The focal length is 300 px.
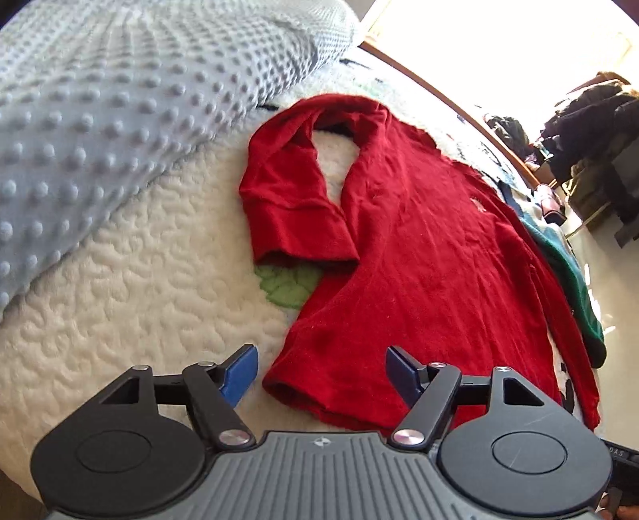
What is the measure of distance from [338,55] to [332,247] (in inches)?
26.35

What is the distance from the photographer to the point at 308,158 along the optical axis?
278 millimetres

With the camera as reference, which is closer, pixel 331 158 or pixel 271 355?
pixel 271 355

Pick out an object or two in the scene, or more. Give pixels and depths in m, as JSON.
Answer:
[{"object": "red long-sleeved shirt", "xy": [418, 261], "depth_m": 0.297}, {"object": "grey dotted blanket", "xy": [99, 101], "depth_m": 0.114}]

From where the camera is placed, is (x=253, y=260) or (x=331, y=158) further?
(x=331, y=158)

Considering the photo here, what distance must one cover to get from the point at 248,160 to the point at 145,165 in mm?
105

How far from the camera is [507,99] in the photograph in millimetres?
1871

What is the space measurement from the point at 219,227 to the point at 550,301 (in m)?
0.488

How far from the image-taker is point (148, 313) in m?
0.157

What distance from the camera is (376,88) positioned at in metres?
0.620

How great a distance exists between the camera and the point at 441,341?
24.7cm

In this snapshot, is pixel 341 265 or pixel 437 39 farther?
pixel 437 39

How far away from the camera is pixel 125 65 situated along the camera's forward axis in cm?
12.8

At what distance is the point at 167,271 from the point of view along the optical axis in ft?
0.576

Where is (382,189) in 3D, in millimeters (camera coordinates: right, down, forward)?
(66, -98, 316)

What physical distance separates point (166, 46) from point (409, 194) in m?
0.325

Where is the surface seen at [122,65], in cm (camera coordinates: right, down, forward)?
(-13.8, -14.5, 12.6)

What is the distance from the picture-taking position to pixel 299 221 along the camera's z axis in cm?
22.9
